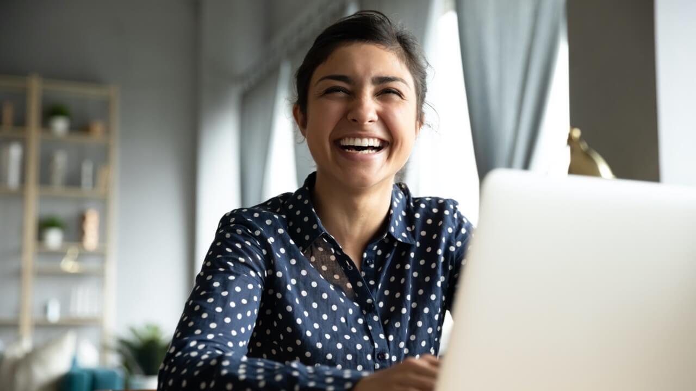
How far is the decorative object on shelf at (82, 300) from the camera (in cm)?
628.9
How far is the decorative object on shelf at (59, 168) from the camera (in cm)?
628.9
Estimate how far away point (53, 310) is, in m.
6.148
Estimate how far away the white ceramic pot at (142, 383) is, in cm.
503.5
